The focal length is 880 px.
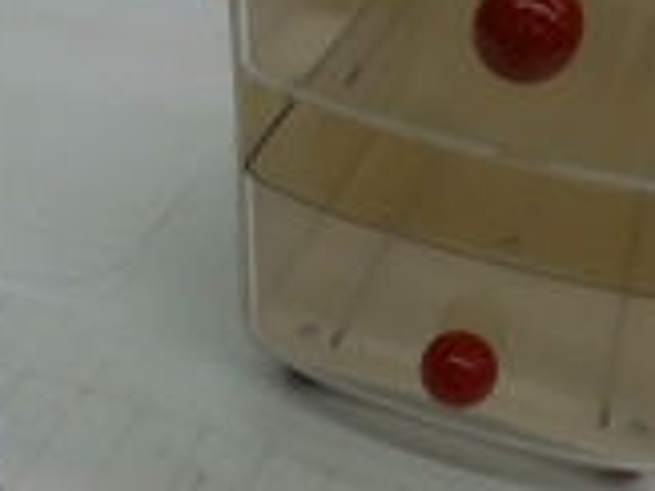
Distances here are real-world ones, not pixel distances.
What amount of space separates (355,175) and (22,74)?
237 millimetres

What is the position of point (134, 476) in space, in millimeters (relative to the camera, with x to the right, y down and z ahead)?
(-51, 62, 228)

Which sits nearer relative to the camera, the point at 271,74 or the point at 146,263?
the point at 271,74

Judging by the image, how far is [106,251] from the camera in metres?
0.296

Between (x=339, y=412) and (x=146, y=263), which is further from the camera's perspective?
(x=146, y=263)

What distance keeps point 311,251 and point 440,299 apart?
34mm

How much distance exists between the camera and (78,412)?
24.4 cm

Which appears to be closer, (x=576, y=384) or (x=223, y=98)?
(x=576, y=384)

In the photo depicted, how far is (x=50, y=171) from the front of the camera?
0.330 metres

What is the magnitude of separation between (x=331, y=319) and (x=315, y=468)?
0.042 meters

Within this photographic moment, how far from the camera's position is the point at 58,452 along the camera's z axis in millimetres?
232

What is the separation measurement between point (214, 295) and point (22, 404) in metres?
0.069

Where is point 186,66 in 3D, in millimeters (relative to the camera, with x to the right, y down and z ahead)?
(-63, -79, 394)

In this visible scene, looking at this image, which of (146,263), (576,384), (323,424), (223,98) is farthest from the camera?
(223,98)

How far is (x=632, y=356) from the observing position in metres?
0.198

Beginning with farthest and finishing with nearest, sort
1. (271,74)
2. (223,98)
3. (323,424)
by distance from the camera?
(223,98) → (323,424) → (271,74)

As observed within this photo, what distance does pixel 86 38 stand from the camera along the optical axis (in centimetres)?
41.0

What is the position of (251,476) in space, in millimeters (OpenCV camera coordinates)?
(-20, 62, 230)

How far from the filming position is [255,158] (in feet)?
0.672

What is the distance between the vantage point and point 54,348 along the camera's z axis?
0.262 m

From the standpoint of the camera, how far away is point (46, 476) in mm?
227

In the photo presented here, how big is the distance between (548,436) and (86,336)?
0.140m

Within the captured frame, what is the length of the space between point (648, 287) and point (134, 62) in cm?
27.5
